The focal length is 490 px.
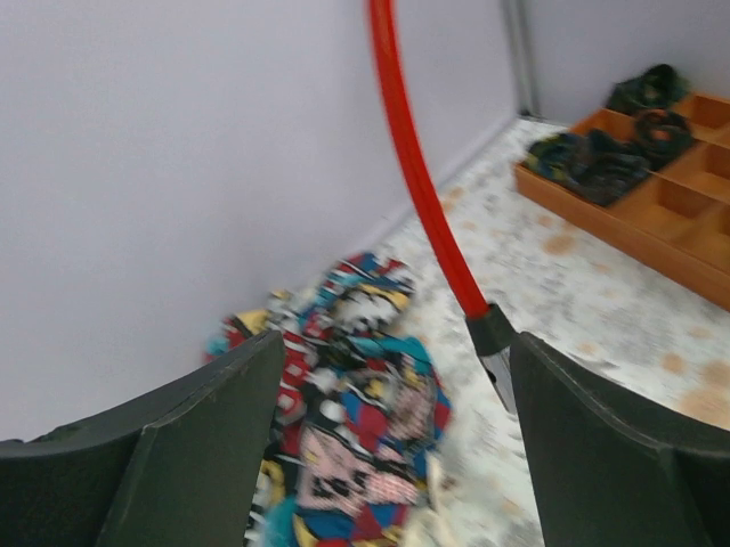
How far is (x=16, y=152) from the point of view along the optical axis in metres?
0.474

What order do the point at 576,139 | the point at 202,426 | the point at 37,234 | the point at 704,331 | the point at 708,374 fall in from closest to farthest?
1. the point at 202,426
2. the point at 708,374
3. the point at 704,331
4. the point at 37,234
5. the point at 576,139

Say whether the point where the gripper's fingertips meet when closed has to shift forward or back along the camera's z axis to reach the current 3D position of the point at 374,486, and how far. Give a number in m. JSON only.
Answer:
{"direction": "forward", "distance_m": 0.264}

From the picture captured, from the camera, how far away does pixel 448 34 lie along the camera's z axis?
73.7cm

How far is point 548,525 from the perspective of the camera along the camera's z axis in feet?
0.357

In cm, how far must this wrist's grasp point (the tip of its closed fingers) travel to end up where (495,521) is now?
34.6

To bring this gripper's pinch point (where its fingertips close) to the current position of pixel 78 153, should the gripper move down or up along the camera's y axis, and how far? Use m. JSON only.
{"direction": "up", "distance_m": 0.139}

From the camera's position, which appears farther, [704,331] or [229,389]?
[704,331]

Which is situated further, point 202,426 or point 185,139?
point 185,139

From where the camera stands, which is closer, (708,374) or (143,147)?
(708,374)

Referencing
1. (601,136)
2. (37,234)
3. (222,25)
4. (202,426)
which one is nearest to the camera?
(202,426)

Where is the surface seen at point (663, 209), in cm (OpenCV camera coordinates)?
(37.0, -8.0, 57.7)

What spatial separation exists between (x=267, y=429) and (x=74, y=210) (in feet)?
1.572

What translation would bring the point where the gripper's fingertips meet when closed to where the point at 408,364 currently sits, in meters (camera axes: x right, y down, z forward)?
(0.037, 0.075, 0.366)

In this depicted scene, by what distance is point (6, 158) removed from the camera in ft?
1.544

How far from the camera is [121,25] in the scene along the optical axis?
0.488 m

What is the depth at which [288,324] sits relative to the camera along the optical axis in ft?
2.062

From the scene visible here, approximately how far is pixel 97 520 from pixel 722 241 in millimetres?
628

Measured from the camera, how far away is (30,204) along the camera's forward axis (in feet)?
1.620

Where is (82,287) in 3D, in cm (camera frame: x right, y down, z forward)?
(-30.1, 1.5, 54.7)

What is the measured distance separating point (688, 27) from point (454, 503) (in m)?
0.663

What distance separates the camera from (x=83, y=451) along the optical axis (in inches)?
2.47

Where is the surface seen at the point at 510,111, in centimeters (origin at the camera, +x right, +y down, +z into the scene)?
(26.9, -29.9, 88.5)

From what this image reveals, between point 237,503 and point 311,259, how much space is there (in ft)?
2.030

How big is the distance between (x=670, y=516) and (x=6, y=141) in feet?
1.854

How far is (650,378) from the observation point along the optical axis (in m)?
0.447

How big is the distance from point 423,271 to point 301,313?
17.8 centimetres
